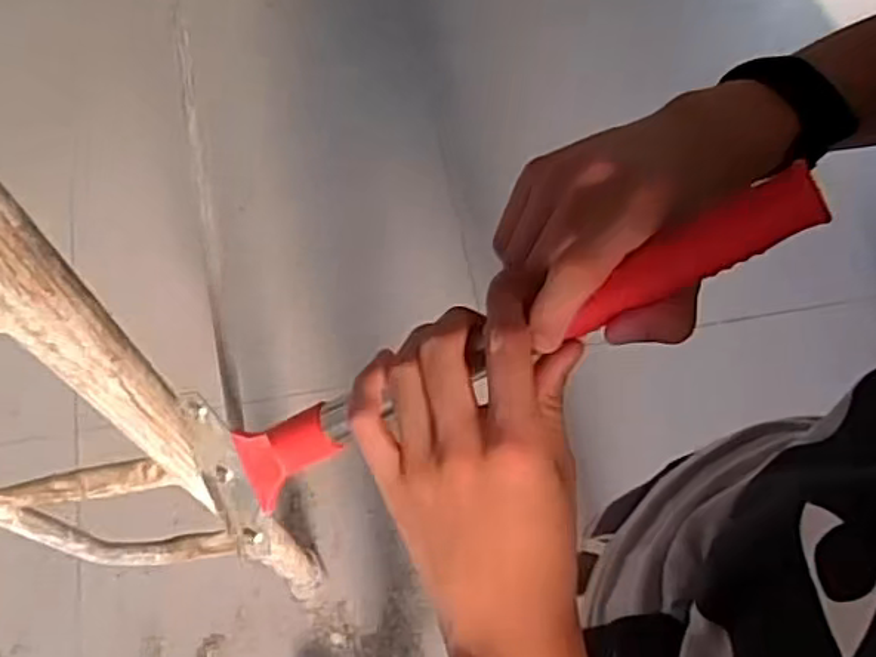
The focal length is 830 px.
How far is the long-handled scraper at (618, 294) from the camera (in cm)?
37.4
